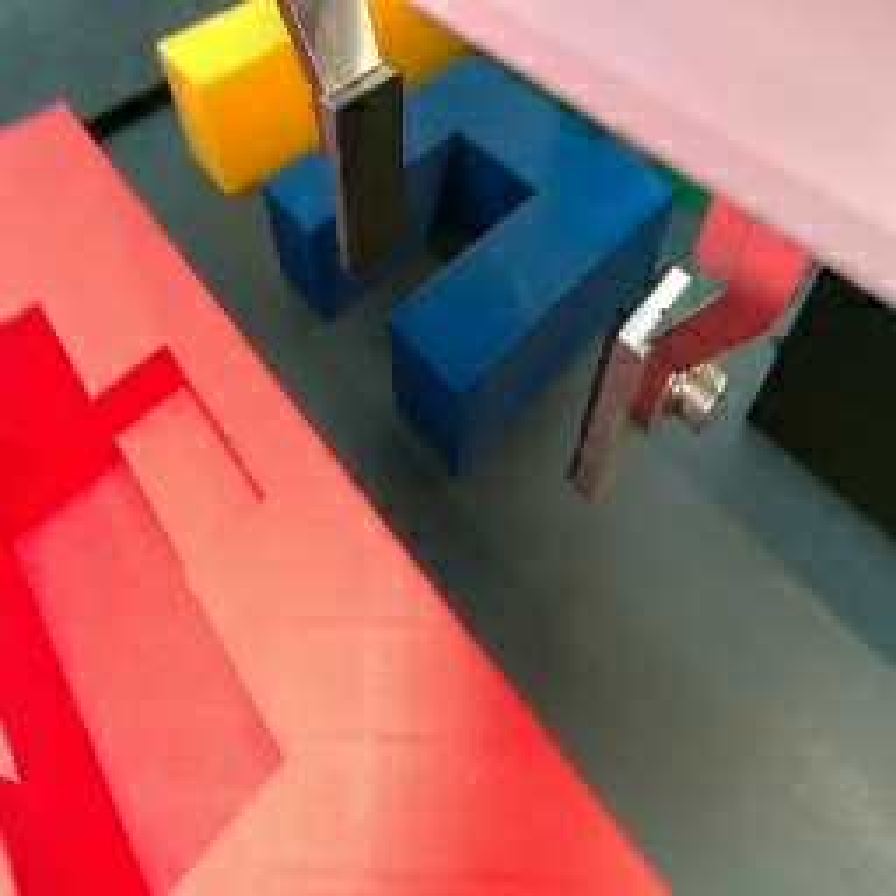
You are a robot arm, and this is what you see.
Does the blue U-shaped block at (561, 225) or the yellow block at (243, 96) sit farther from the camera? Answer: I think the yellow block.
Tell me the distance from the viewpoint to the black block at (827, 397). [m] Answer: Somewhere near 0.15 m.
